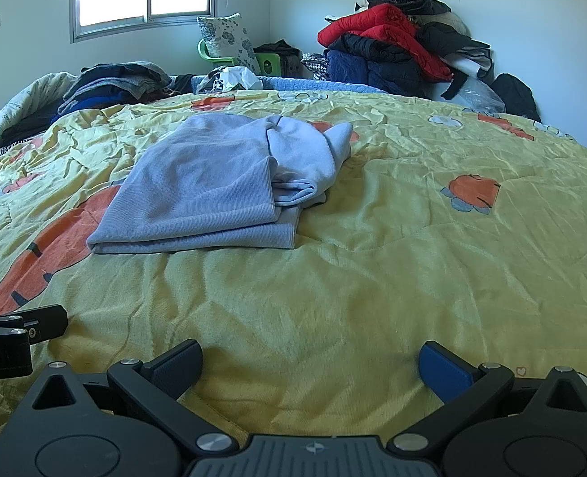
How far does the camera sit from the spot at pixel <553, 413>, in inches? 2.0
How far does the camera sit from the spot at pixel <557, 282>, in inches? 6.8
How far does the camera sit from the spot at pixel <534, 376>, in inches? 4.7
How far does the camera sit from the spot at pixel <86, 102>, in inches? 26.2
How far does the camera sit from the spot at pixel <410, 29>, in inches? 52.0
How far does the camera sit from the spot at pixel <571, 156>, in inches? 17.0
